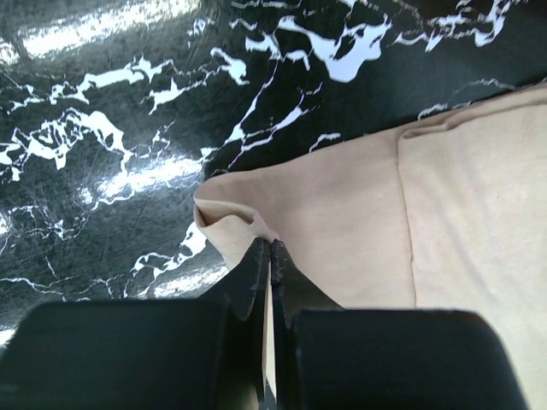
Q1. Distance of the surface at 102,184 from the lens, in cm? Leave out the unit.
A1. 19.1

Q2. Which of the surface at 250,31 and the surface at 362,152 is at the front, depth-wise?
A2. surface at 250,31

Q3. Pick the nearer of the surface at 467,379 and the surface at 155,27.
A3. surface at 467,379

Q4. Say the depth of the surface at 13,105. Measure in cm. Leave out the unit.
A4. 17.0

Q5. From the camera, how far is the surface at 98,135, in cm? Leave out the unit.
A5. 18.0

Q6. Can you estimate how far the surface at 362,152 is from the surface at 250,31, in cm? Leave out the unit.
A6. 9.1

